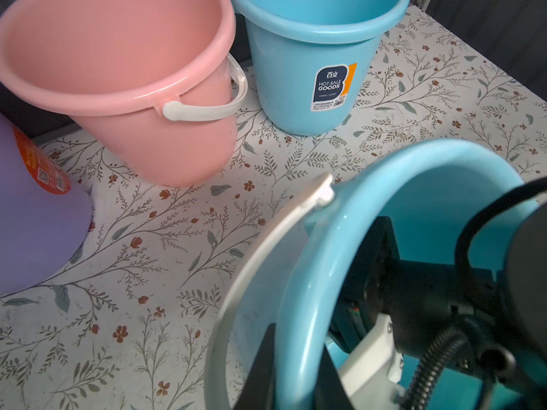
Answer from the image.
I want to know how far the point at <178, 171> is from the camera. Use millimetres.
312 millimetres
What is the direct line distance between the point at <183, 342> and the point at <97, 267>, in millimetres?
150 millimetres
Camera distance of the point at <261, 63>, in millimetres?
307 millimetres
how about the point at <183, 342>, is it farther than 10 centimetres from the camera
yes
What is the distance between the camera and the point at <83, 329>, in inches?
11.4 inches
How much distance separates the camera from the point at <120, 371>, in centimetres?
27.1 centimetres
